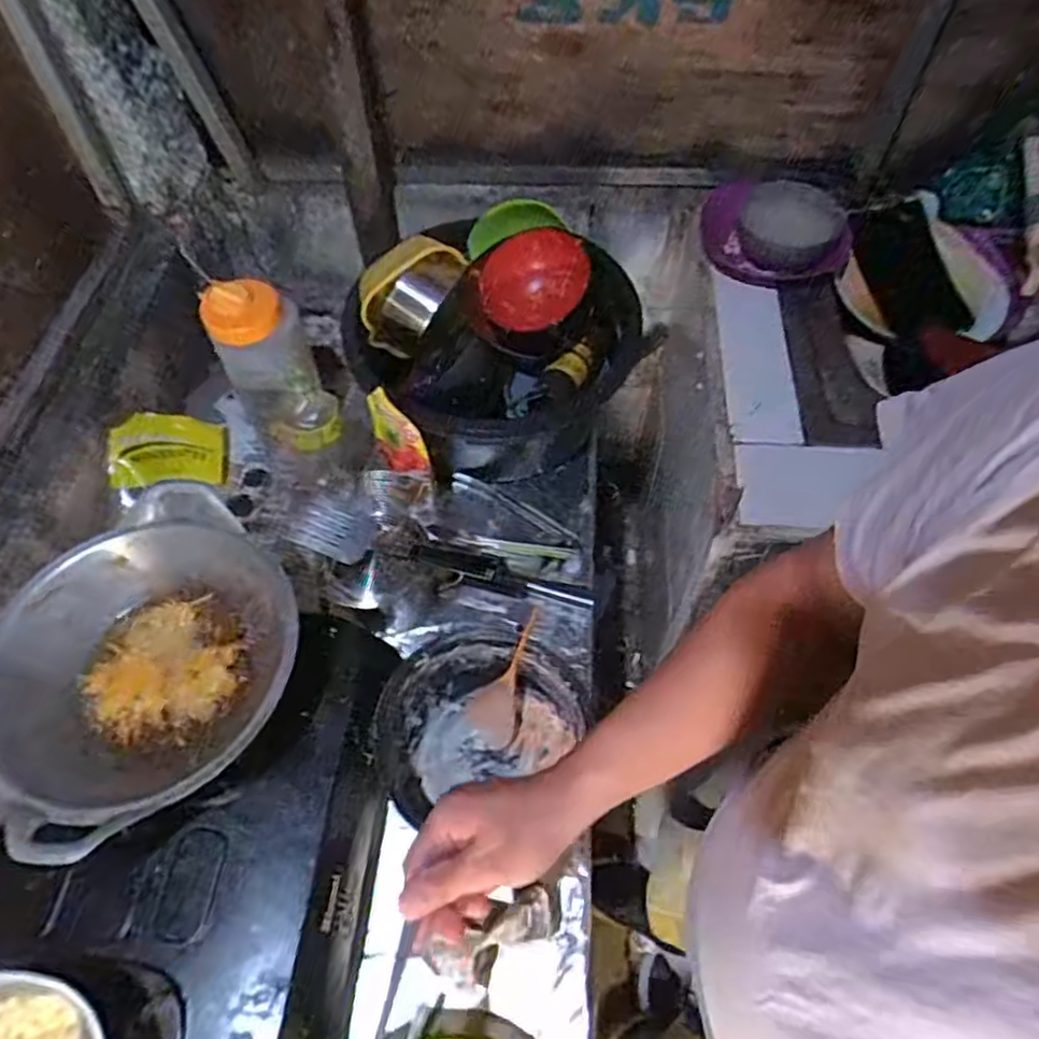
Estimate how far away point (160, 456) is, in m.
1.05
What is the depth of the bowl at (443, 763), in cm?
82.8
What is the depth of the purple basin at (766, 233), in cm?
108.0
